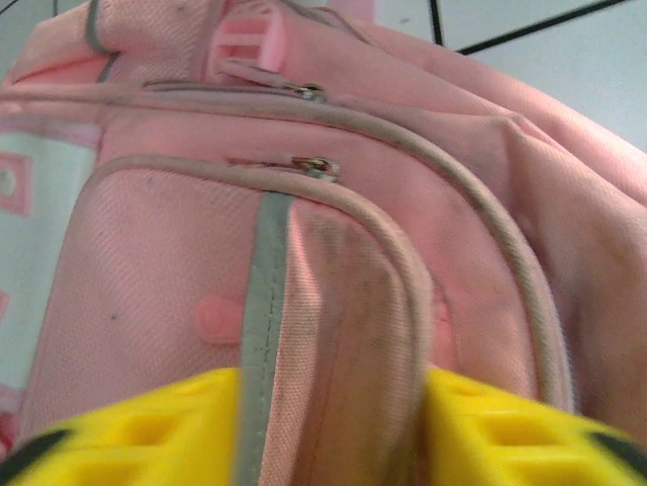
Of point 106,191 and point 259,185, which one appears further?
point 106,191

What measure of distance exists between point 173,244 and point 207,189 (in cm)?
2.1

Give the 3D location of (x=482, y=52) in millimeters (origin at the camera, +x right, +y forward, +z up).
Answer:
(66, 162, 79)

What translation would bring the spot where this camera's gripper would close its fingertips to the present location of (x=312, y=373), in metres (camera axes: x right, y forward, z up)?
(-0.004, 0.006, 0.002)

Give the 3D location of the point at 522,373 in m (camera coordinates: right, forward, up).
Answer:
(0.045, 0.088, -0.028)

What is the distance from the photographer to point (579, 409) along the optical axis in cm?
9.3

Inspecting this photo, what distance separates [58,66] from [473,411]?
0.857ft

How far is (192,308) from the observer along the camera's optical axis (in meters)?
0.119

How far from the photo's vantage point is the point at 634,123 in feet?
0.444

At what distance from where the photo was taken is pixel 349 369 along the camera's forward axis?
9.6cm

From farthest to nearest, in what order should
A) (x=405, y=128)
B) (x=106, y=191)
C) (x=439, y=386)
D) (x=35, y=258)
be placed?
(x=35, y=258) → (x=106, y=191) → (x=405, y=128) → (x=439, y=386)

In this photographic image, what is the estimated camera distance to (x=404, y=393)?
8.6cm

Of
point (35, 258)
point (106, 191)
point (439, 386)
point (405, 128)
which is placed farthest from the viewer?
point (35, 258)

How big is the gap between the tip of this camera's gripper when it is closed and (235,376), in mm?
22

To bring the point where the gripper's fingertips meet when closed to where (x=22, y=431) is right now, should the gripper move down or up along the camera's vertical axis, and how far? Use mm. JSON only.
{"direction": "down", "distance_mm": 35}

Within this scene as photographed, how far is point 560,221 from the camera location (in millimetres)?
97

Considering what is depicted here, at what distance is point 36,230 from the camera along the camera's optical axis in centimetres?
16.4

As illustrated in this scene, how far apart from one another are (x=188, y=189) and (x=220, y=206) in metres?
0.014

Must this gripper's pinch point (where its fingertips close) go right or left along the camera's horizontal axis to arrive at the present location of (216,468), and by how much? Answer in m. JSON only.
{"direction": "left", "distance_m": 0.022}

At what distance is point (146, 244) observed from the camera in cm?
12.9

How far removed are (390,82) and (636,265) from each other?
0.275 ft

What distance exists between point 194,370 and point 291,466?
0.039 m

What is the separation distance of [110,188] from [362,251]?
3.71 inches

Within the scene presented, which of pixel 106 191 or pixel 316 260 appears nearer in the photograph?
pixel 316 260

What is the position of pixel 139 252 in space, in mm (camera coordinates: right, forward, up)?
(-59, 130, -2)

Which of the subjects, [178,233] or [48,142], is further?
[48,142]

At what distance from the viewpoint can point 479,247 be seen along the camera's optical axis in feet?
0.322
